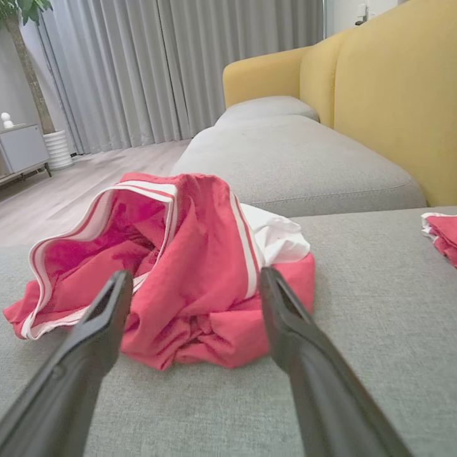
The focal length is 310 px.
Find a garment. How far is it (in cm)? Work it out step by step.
Location: (178, 266)
Endpoints: (145, 364), (189, 173)
Apparent size = √((189 - 145)² + (364 - 173)²) = 196 px
Actual size ≈ 13.2 cm
Distance = focal length · actual size / apparent size = 310 · 13.2 / 196 = 20.9 cm
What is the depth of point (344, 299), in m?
0.24
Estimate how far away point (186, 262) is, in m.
0.21
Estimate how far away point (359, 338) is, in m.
0.21
